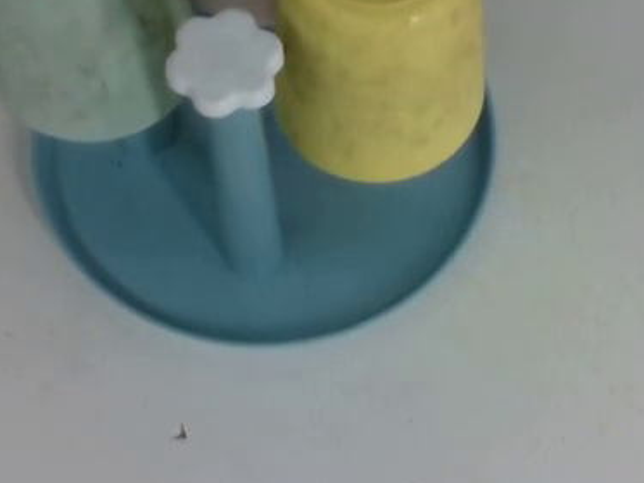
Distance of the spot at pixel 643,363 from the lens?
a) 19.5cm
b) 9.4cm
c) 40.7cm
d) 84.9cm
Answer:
c
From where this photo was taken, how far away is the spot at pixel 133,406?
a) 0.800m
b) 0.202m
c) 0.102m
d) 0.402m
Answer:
d
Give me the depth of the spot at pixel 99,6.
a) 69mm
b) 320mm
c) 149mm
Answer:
b
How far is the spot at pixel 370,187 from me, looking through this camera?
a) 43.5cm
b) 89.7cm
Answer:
a
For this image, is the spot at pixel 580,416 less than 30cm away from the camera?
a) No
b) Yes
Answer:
a
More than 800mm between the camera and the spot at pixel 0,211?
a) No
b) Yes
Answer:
a
